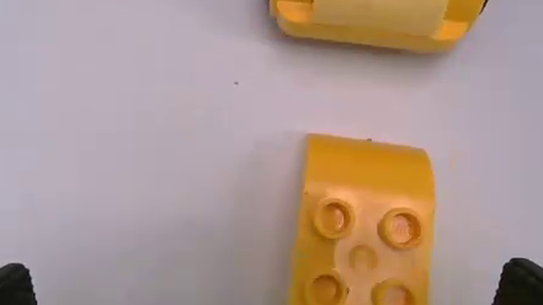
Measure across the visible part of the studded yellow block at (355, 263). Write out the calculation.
Real size ~ 3.2 cm
Edges: (292, 256), (429, 272)
Size in the image = sqrt((429 - 292)**2 + (272 - 256)**2) = 138 px
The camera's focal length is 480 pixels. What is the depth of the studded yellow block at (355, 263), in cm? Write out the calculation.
Distance = focal length * real size / size in the image = 480 * 3.2 / 138 = 11.1 cm
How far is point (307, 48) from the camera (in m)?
0.15
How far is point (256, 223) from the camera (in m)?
0.13
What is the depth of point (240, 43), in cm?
14.7
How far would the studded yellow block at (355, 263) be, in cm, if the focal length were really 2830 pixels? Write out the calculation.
Distance = focal length * real size / size in the image = 2830 * 3.2 / 138 = 65.6 cm
